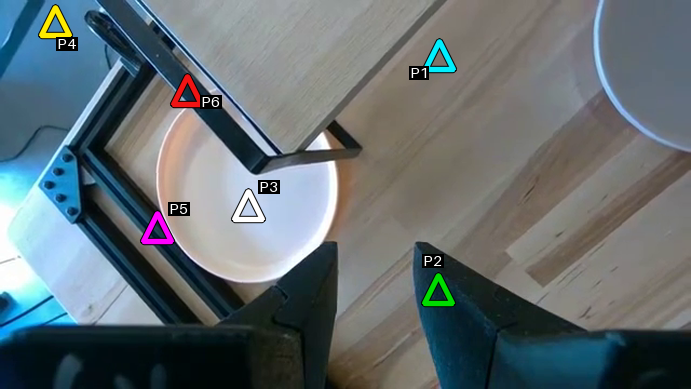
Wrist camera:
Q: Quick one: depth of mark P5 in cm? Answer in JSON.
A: {"value_cm": 35.9}
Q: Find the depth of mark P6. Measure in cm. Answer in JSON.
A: {"value_cm": 15.6}
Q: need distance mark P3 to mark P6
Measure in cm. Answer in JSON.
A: {"value_cm": 20.3}
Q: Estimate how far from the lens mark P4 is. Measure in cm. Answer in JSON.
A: {"value_cm": 140.2}
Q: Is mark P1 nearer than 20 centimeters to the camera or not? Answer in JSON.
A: {"value": false}
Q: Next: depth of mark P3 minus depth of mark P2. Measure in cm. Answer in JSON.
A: {"value_cm": 26.6}
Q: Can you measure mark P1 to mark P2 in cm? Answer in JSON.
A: {"value_cm": 26.3}
